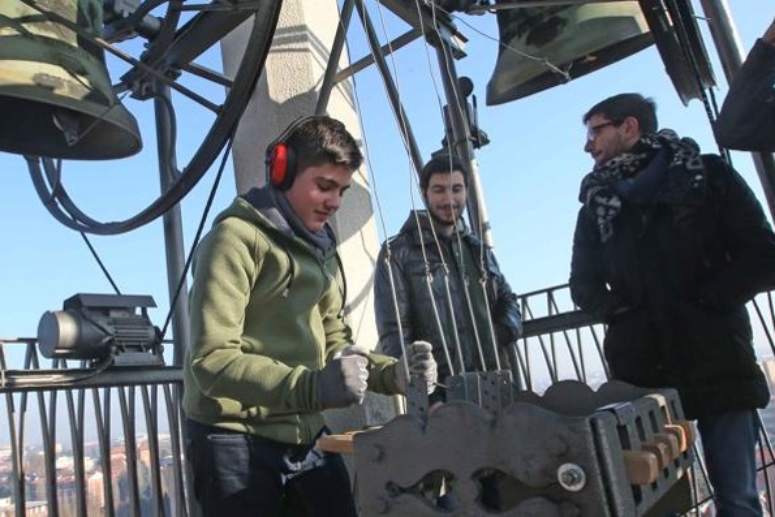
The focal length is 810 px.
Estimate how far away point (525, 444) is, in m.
1.067
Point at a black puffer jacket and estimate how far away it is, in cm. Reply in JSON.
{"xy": [681, 293], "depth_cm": 226.2}
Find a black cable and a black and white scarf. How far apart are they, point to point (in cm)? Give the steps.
Black cable: at (197, 237), depth ≈ 249.7 cm
Black and white scarf: at (634, 162), depth ≈ 242.4 cm
Gap in the image plane ≈ 134.6 cm
Depth gap = 249.7 - 242.4 = 7.3 cm
Straight-line distance = sqrt(gap in the image plane^2 + depth gap^2) = sqrt(134.6^2 + 7.3^2) = 134.8 cm
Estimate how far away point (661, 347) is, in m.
2.269
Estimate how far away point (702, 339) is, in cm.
221.1
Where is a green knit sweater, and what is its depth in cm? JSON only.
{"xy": [263, 328], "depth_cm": 185.2}
